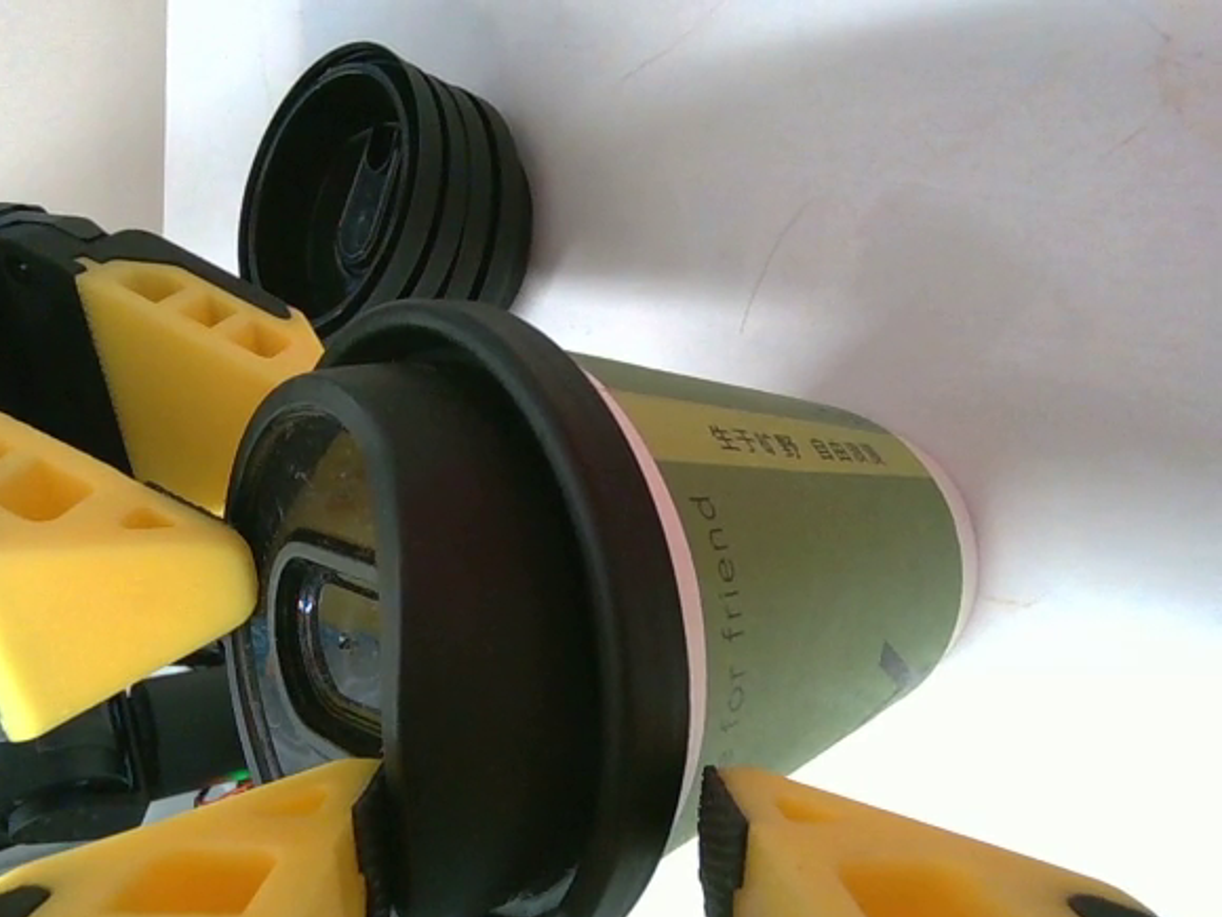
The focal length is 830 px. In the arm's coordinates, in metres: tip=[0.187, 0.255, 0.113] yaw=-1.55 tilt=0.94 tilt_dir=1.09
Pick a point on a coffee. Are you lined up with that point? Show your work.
Coffee: at (801, 568)
Where the gripper would land if it went straight down: (555, 802)
Offset right in the picture ≈ 0.010 m
Offset up in the picture ≈ 0.025 m
Picture right, in the arm's axes = (cos(yaw), sin(yaw)) = (cos(-1.55), sin(-1.55)) = (0.021, -1.000)
Picture up, in the arm's axes = (-sin(yaw), cos(yaw)) = (1.000, 0.021)
Move = offset right · picture right + offset up · picture up = 0.010 · (0.021, -1.000) + 0.025 · (1.000, 0.021) = (0.025, -0.009) m
Goal = tip + move = (0.187, 0.255) + (0.025, -0.009) = (0.212, 0.246) m
Length of the move = √(0.025² + (-0.009)²) = 0.027 m
Lined up (within 0.02 m)? 0.027 ≥ 0.02, so no
